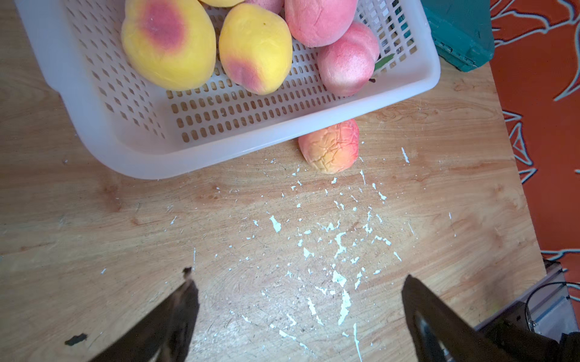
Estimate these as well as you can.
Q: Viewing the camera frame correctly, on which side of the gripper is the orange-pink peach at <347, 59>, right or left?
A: right
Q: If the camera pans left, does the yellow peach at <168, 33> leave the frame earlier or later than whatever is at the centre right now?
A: later
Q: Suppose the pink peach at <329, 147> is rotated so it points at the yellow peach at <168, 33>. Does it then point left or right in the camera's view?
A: left
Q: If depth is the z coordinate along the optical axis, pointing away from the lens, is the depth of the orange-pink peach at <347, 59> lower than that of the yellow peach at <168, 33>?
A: no
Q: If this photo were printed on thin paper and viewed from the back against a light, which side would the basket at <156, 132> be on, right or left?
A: right
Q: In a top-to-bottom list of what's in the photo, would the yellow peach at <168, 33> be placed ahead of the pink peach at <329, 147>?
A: yes
